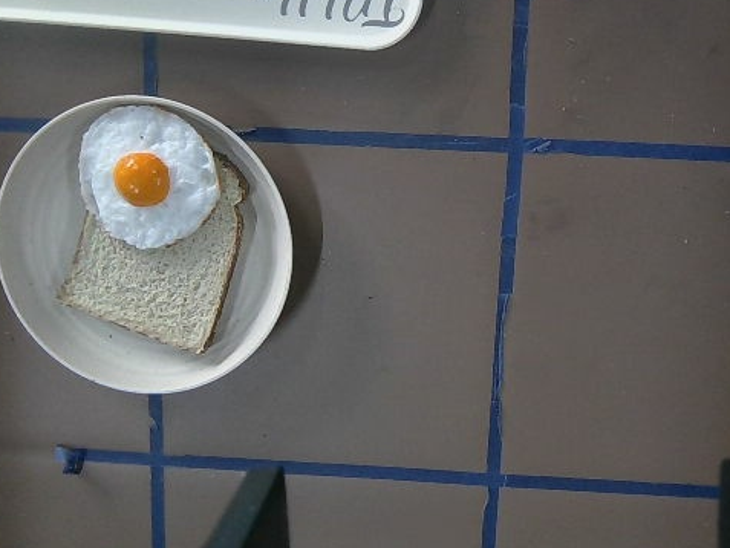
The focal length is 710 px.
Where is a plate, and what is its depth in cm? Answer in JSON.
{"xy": [39, 215], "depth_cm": 47.7}
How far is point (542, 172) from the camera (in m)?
0.47
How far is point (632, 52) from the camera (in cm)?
46.0
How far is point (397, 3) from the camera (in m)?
0.46
